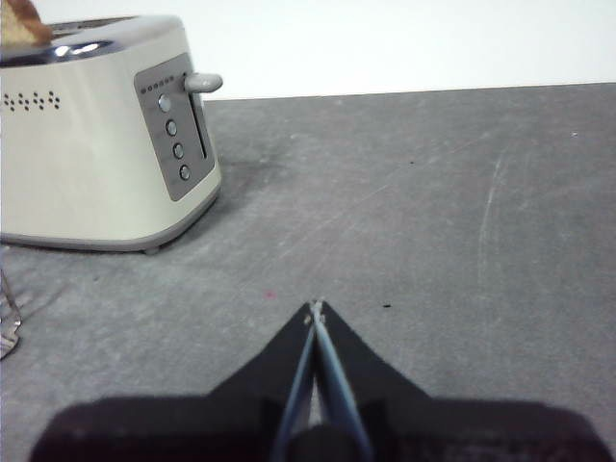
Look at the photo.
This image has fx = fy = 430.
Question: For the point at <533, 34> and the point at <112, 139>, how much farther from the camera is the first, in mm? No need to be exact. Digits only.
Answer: 318

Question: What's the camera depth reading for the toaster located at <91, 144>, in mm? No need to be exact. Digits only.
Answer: 330

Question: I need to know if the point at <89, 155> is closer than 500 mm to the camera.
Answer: Yes.

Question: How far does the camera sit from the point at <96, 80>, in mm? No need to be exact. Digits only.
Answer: 310

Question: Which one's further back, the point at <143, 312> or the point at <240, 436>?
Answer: point at <143, 312>

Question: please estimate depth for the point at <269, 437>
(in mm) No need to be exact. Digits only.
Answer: 64

